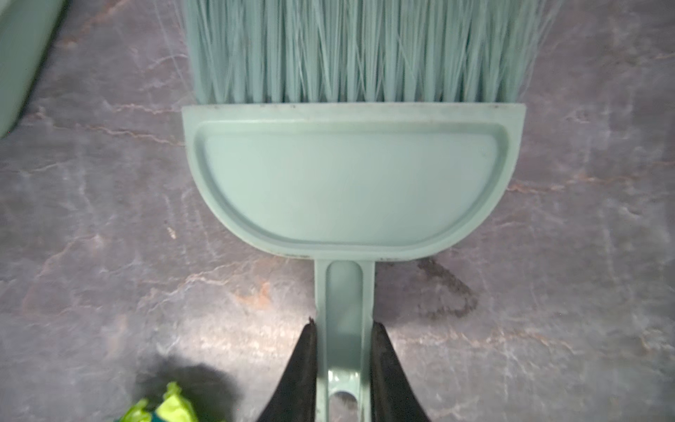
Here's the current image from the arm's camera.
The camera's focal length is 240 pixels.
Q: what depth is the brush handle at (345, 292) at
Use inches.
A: 3.7in
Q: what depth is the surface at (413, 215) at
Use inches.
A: 3.4in
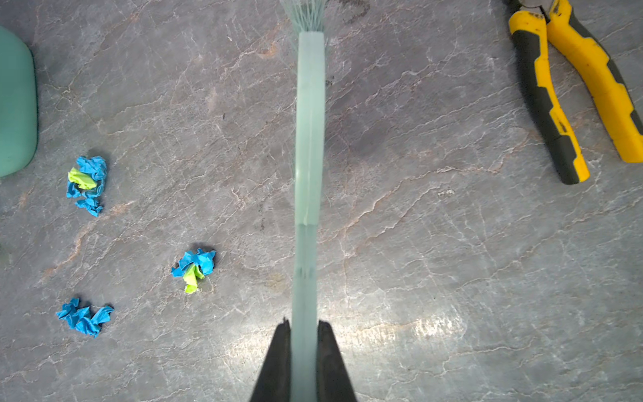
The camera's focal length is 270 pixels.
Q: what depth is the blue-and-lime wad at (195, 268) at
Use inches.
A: 10.5in
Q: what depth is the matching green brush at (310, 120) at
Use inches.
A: 3.5in
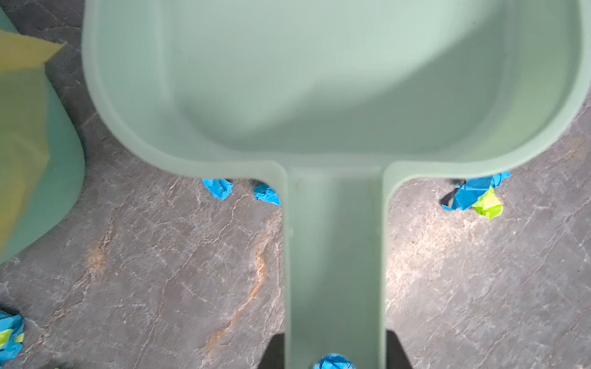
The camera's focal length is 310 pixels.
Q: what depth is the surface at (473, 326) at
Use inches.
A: 9.7in
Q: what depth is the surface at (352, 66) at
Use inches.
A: 4.4in
